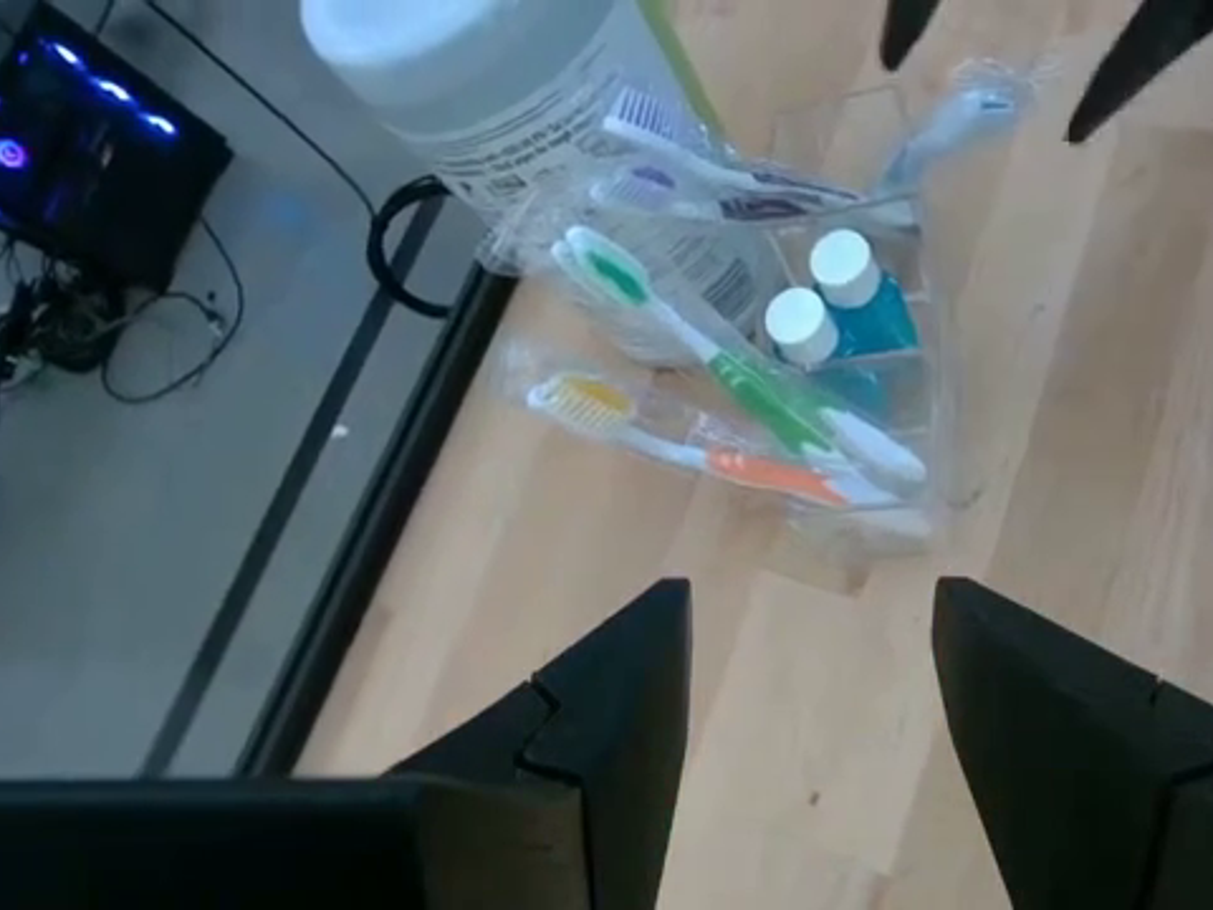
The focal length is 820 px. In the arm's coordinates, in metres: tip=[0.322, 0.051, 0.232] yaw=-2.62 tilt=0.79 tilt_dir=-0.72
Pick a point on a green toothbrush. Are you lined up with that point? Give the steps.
Green toothbrush: pixel (812, 425)
Where the gripper would land if lowered vertically: (950, 734)
Error right in the image ≈ -0.032 m
Error up in the image ≈ 0.103 m
Image right, in the arm's axes = (cos(yaw), sin(yaw)) = (cos(-2.62), sin(-2.62)) = (-0.867, -0.498)
Image up, in the arm's axes = (-sin(yaw), cos(yaw)) = (0.498, -0.867)
Move = error right × image right + error up × image up = -0.032 × (-0.867, -0.498) + 0.103 × (0.498, -0.867) = (0.079, -0.073) m
New position = tip + move = (0.322, 0.051) + (0.079, -0.073) = (0.401, -0.022) m
Distance to move = √(0.079² + (-0.073)²) = 0.108 m
Lined up (within 0.02 m)? 0.108 ≥ 0.02, so no
